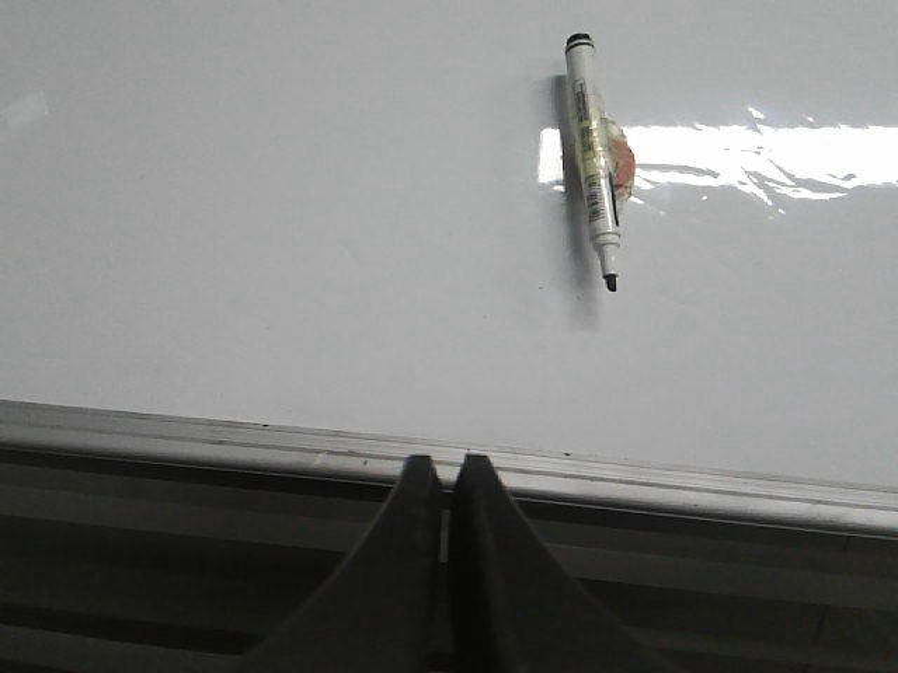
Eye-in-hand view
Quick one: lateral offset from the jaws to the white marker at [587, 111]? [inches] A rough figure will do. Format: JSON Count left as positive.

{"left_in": -3}

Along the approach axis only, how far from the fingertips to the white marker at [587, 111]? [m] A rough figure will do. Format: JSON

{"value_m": 0.25}

